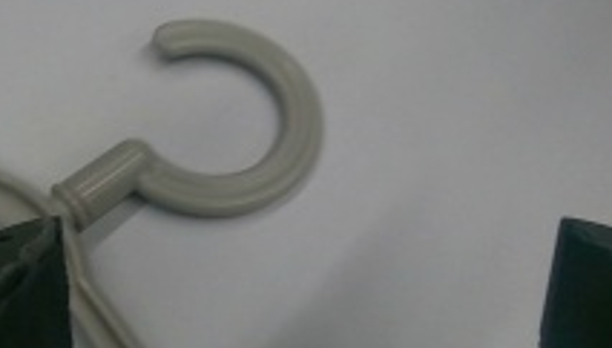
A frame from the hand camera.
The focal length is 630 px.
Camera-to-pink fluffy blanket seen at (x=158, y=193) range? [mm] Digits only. Not in the image
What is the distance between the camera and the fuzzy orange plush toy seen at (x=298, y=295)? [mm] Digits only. Can't see any fuzzy orange plush toy
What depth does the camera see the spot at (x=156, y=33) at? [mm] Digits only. 194
